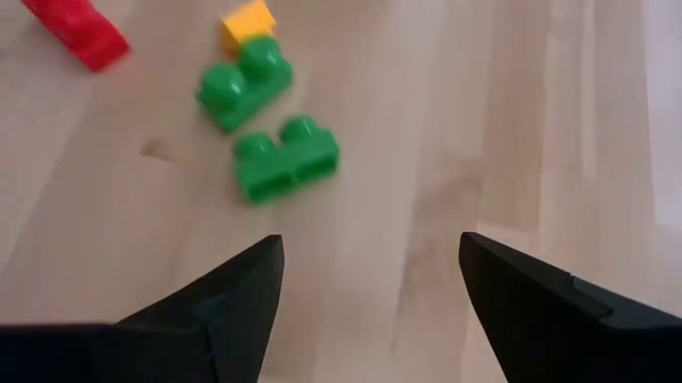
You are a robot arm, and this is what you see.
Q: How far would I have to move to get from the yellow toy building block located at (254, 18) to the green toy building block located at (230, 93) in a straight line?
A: Estimated: 6 cm.
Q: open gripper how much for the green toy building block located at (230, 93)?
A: I'd estimate 3 cm.
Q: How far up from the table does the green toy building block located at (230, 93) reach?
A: Its top is 4 cm up.
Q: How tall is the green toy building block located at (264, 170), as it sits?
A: It stands 4 cm high.
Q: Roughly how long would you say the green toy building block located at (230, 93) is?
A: Looks like 6 cm.
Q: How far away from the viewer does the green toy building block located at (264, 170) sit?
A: Somewhere near 20 cm.
